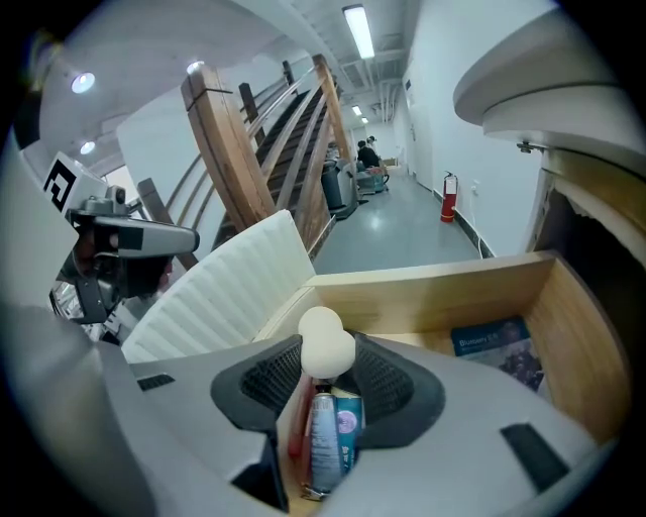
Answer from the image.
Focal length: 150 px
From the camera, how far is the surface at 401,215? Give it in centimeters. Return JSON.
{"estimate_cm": 172}
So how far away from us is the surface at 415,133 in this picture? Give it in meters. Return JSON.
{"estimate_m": 2.15}
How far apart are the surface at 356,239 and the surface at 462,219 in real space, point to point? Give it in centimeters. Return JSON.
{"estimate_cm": 107}
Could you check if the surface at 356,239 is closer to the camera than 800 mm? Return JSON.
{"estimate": false}
